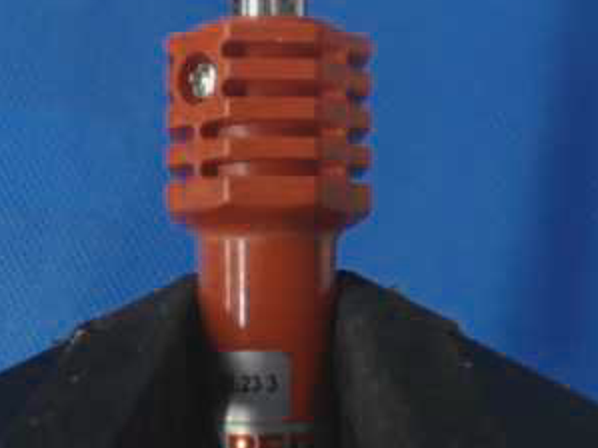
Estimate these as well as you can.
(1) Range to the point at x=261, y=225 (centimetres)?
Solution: Maybe 14.5 cm.
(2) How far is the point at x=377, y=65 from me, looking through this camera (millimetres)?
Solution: Roughly 222 mm.
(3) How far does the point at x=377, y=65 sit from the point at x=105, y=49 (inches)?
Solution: Estimated: 1.8 in.
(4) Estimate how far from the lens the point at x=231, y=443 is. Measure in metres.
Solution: Maybe 0.144 m.
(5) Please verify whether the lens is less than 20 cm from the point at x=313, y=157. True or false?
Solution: true
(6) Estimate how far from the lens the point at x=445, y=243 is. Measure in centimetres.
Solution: The camera is 21.6 cm from the point at x=445, y=243.
